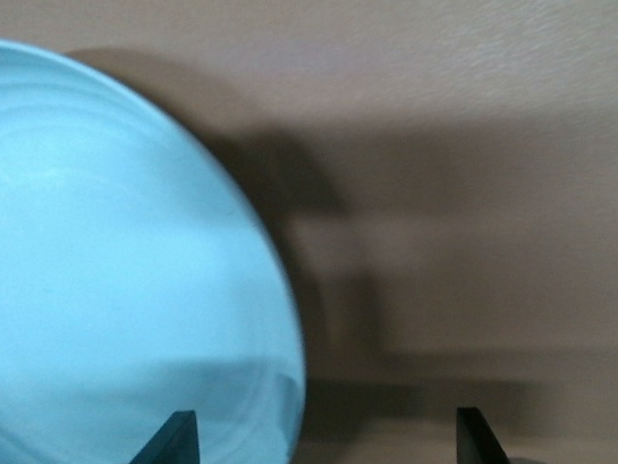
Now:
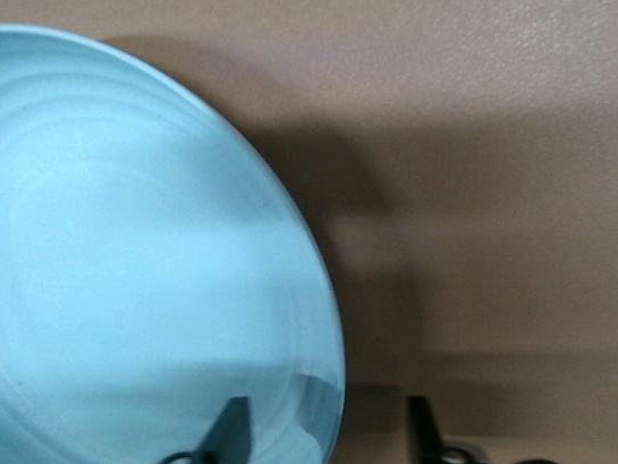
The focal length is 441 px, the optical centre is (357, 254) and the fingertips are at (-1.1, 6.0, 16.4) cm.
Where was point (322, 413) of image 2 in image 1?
[287, 411]
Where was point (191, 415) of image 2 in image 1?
[161, 415]
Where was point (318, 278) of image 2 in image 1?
[279, 283]
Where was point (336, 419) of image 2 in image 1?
[298, 417]
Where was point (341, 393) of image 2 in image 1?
[304, 392]
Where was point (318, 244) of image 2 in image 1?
[279, 251]
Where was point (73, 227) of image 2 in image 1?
[44, 232]
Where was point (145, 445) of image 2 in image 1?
[117, 446]
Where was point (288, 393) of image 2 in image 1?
[255, 392]
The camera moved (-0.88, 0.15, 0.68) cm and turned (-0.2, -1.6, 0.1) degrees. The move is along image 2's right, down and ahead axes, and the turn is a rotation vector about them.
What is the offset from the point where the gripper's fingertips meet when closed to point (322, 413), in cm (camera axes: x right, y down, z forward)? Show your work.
In image 1: (287, 411)
Lens distortion: small
Corrected for the turn = (287, 411) rotated by (0.2, 1.6, -0.1) degrees = (300, 409)
Disparity in x = 300 − 322 = -22 px
Pixels from centre = 300 − 357 = -57 px
Depth = (focal length × move right − pixels from centre × move ahead) / disparity = (441 × (-0.88) − (-57) × 0.68) / (-22) = (-388.08 − (-38.76)) / (-22) = -349.32 / (-22) = 15.9 cm
Right of the camera = (x − centre x) × depth / focal length = (322 − 357) × 15.9 / 441 = -1.3 cm
Down from the camera = (y − centre y) × depth / focal length = (413 − 254) × 15.9 / 441 = 5.7 cm
Offset = (right, down, depth) − fingertips = (-1.3, 5.7, 15.9) − (-1.1, 6.0, 16.4) = (-0.2, -0.3, -0.5) cm
Between the fingers? yes
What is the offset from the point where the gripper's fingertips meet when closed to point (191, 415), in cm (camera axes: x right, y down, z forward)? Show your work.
In image 1: (161, 415)
Lens distortion: small
Corrected for the turn = (161, 415) rotated by (0.2, 1.6, -0.1) degrees = (176, 412)
Disparity in x = 176 − 191 = -15 px
Pixels from centre = 176 − 357 = -181 px
Depth = (focal length × move right − pixels from centre × move ahead) / disparity = (441 × (-0.88) − (-181) × 0.68) / (-15) = (-388.08 − (-123.08)) / (-15) = -265 / (-15) = 17.7 cm
Right of the camera = (x − centre x) × depth / focal length = (191 − 357) × 17.7 / 441 = -6.7 cm
Down from the camera = (y − centre y) × depth / focal length = (415 − 254) × 17.7 / 441 = 6.5 cm
Offset = (right, down, depth) − fingertips = (-6.7, 6.5, 17.7) − (-1.1, 6.0, 16.4) = (-5.6, 0.5, 1.3) cm
Between the fingers? no
